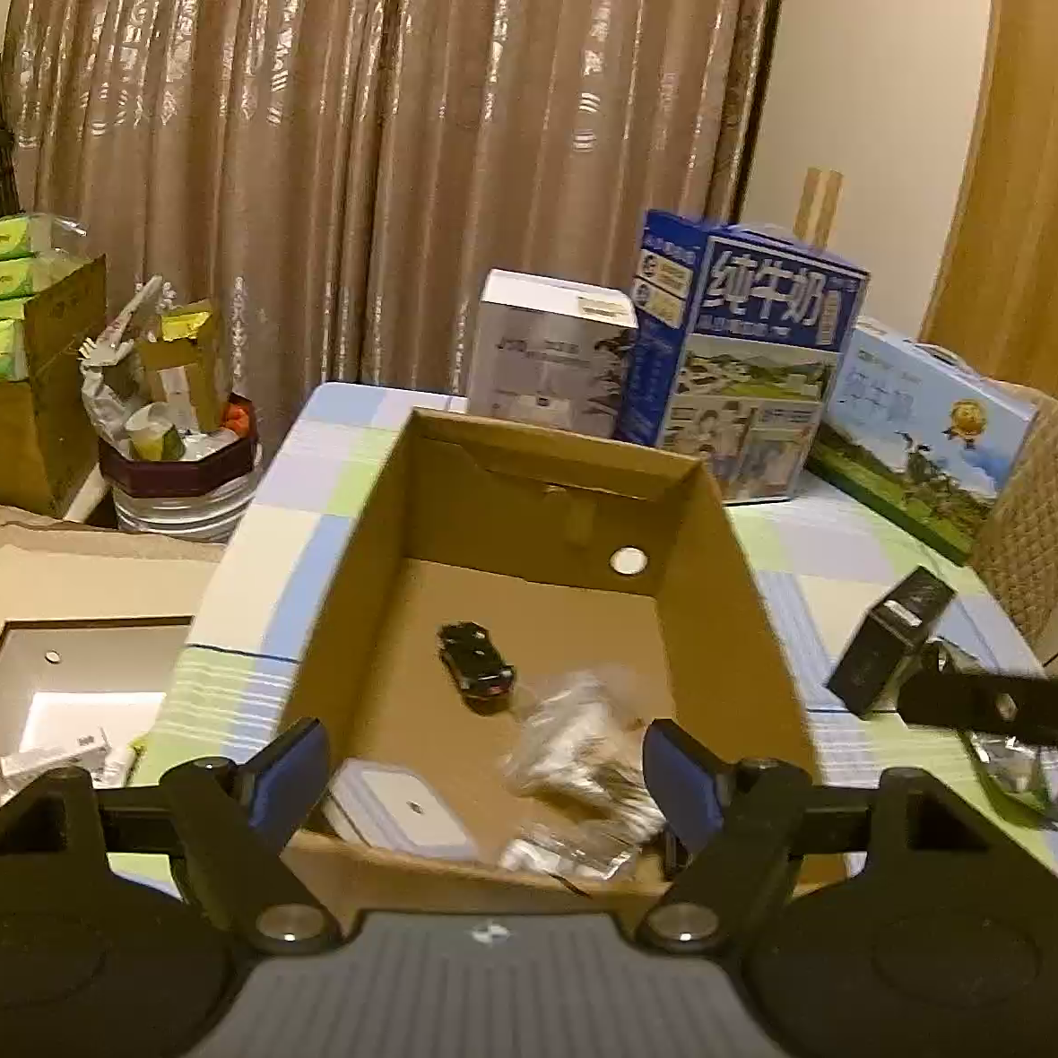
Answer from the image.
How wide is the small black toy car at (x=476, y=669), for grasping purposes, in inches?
1.4
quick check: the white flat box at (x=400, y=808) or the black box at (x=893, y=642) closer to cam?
white flat box
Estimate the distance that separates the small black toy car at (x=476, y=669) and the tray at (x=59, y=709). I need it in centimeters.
54.7
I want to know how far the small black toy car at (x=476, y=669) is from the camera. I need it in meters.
0.411
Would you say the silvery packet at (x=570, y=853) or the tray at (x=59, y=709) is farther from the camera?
tray
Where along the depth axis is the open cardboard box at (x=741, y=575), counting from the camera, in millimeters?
360
